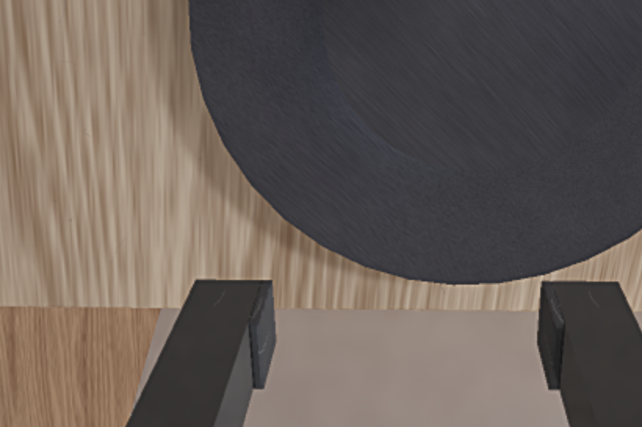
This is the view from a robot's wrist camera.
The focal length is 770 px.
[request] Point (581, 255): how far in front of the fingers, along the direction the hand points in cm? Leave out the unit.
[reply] 19.6
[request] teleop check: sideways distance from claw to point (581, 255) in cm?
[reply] 8.5 right
